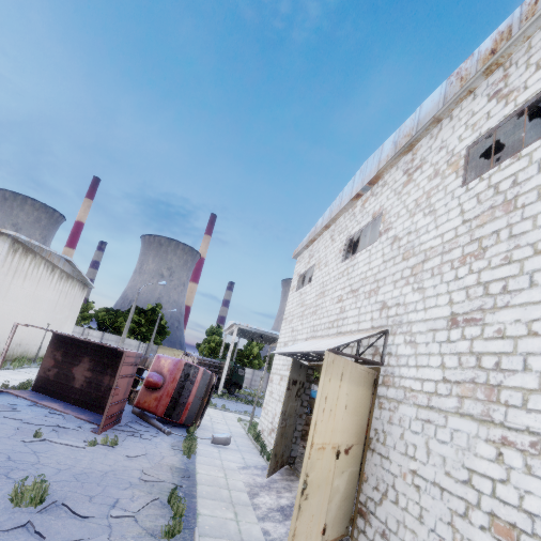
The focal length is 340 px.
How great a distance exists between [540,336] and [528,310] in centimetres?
46

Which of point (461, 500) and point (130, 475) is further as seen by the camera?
point (130, 475)

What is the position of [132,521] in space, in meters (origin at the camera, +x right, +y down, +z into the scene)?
(-2.87, 5.23, 6.70)

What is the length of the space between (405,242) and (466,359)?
410cm

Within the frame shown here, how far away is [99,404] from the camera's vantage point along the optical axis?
14.8m

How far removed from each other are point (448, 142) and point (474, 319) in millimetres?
4924

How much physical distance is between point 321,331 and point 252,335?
33.8 metres

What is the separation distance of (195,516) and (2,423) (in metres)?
7.73

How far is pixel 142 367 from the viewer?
65.4 feet

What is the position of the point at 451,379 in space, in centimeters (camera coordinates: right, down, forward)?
(332, 201, 611)

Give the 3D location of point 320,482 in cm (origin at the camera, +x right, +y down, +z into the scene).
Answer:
(100, 425, 649)

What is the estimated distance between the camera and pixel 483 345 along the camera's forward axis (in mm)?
5675

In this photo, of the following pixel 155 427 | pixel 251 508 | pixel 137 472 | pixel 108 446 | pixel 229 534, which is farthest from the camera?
pixel 155 427

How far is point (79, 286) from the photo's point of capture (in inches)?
1344

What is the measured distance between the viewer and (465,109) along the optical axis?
28.0 feet

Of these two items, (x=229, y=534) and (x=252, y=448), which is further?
(x=252, y=448)

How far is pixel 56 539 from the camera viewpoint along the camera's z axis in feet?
17.8

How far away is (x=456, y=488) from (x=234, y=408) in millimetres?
25840

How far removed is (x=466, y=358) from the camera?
594 centimetres

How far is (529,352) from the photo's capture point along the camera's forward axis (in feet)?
15.9

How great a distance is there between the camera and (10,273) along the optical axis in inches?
872

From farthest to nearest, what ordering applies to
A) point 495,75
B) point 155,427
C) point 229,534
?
point 155,427, point 495,75, point 229,534
